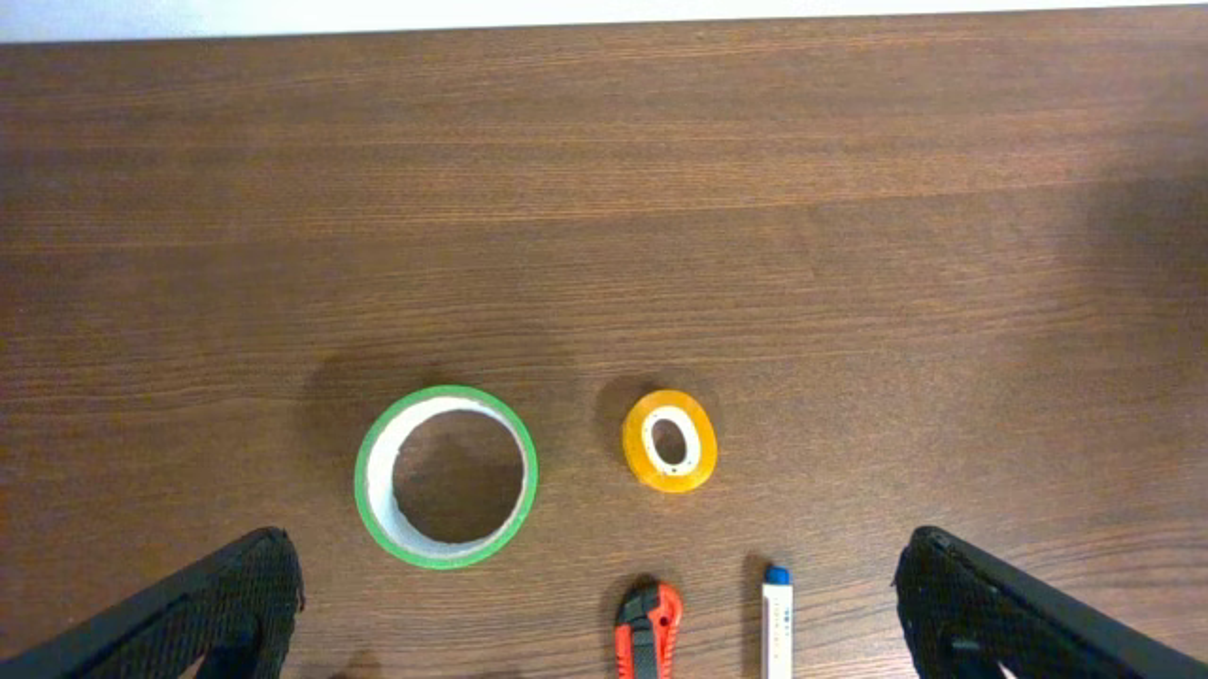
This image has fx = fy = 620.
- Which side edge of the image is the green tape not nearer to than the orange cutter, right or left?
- Right
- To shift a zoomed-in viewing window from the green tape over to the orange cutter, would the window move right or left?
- Right
